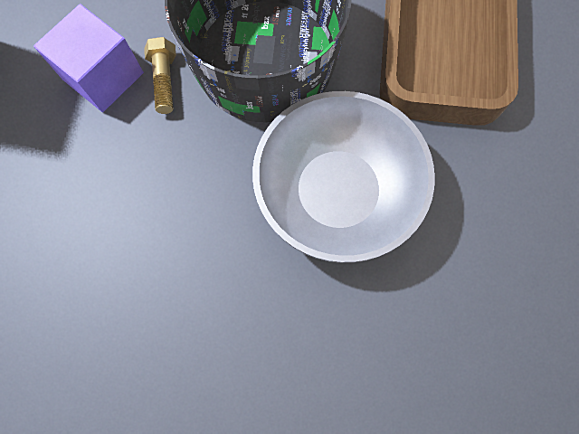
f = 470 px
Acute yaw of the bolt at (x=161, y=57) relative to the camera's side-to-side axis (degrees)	82
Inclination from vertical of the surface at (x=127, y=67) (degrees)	0
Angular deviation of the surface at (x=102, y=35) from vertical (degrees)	90
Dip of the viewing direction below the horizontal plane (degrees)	75
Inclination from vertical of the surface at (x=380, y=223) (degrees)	54
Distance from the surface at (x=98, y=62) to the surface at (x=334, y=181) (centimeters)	16
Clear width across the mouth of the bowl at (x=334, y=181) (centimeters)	10
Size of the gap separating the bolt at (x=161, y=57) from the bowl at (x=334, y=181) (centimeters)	7
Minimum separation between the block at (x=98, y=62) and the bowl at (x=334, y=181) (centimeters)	11
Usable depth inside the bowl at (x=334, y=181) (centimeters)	3
